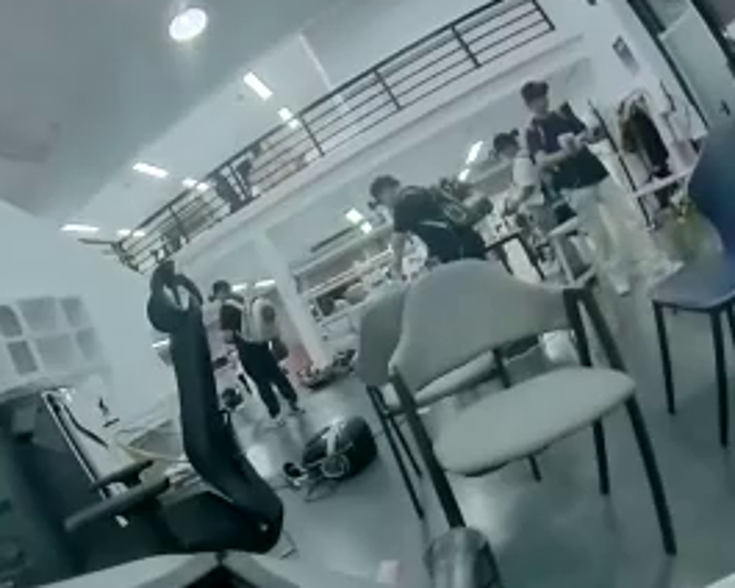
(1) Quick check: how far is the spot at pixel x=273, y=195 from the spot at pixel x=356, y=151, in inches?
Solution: about 53 inches
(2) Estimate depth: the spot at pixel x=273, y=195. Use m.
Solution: about 6.07 metres
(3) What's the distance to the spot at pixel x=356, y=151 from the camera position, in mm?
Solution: about 5842 millimetres
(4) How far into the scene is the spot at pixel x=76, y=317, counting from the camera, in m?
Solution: about 2.78 metres
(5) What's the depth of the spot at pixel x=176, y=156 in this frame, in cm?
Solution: about 665 centimetres
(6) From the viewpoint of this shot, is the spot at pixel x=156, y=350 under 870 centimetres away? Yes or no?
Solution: yes
